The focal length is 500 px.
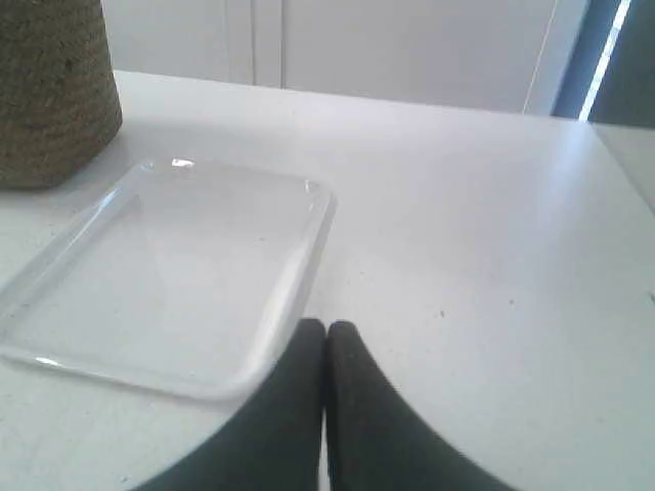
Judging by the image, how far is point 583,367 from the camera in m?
0.324

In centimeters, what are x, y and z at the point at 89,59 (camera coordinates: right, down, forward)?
(-20.9, -14.4, 44.9)

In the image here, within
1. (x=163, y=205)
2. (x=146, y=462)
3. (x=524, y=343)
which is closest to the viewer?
(x=146, y=462)

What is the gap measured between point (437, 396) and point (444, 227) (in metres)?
0.184

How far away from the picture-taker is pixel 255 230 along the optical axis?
432mm

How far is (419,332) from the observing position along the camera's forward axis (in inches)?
13.46

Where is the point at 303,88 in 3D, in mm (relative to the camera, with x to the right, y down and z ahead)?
(-34, -199, 747)

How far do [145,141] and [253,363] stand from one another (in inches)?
13.78

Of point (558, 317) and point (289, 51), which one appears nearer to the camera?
point (558, 317)

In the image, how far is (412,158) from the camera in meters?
0.564

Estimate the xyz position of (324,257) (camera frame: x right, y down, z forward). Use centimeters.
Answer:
(-0.1, 2.8, 40.7)

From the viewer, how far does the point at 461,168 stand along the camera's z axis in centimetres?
54.7

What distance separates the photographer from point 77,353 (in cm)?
31.3

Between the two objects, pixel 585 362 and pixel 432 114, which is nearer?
pixel 585 362

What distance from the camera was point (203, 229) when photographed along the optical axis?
43.0 centimetres

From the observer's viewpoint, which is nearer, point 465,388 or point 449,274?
point 465,388

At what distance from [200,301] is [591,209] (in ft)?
1.225

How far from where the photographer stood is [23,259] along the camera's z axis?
384mm

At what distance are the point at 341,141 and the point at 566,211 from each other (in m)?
0.252

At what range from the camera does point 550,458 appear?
0.270 m

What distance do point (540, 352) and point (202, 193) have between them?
1.040ft

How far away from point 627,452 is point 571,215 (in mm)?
251

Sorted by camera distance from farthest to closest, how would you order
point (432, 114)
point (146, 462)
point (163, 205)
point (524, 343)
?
point (432, 114) > point (163, 205) > point (524, 343) > point (146, 462)
